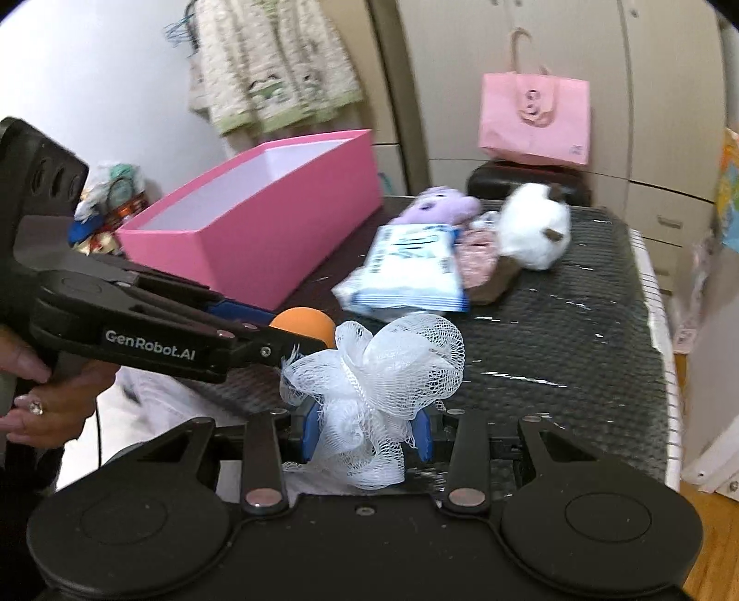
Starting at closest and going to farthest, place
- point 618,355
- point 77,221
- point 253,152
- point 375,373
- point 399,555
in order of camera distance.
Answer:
point 399,555, point 375,373, point 618,355, point 253,152, point 77,221

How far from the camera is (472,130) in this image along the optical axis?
3.093ft

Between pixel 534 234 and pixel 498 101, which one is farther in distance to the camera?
pixel 498 101

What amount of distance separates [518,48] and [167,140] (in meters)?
1.445

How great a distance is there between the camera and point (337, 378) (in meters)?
0.130

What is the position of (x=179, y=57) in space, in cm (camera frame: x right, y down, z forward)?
(-85.0, -122.3, 106.6)

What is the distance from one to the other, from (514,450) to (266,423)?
0.218 feet

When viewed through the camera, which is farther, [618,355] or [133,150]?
[133,150]

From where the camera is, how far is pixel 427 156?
1.106 meters

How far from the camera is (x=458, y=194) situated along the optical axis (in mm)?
339

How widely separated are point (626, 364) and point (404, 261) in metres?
0.186

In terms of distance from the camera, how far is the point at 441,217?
0.332 metres

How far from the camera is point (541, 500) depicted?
0.049 meters

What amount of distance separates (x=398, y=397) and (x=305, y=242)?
0.837ft

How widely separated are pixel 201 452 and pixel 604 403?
0.703 feet

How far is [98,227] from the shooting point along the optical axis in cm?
99.5

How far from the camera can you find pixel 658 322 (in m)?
0.208

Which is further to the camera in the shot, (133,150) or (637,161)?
(133,150)

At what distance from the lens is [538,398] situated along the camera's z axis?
188 millimetres

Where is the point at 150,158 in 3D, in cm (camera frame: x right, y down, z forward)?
(-94.9, -73.1, 119.8)

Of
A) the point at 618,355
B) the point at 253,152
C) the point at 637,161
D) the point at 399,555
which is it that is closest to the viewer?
the point at 399,555

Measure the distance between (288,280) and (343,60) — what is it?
1.095 metres

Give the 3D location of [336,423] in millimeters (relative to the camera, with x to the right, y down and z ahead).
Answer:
(-10, 37, 122)
